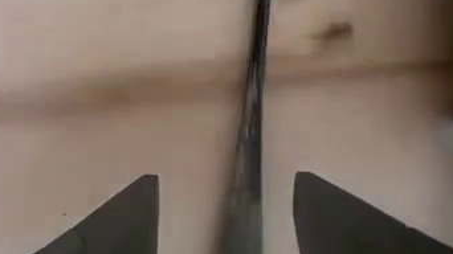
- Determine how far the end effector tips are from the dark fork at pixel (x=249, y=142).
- Around 40 mm.
